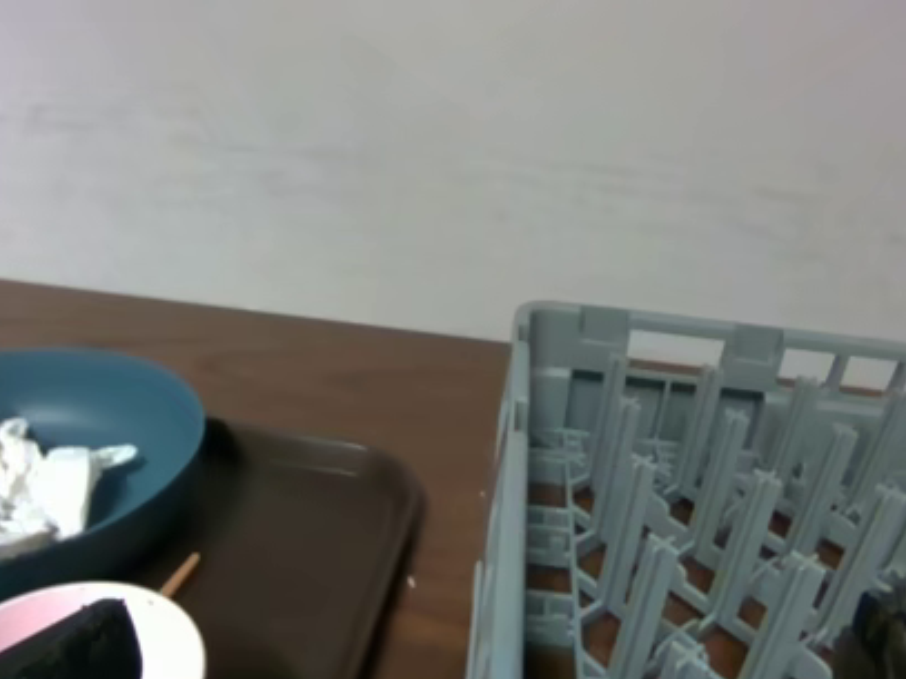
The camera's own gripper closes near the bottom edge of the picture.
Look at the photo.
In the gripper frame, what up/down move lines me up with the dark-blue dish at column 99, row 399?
10.5 cm down

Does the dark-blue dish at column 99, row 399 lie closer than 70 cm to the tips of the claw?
yes

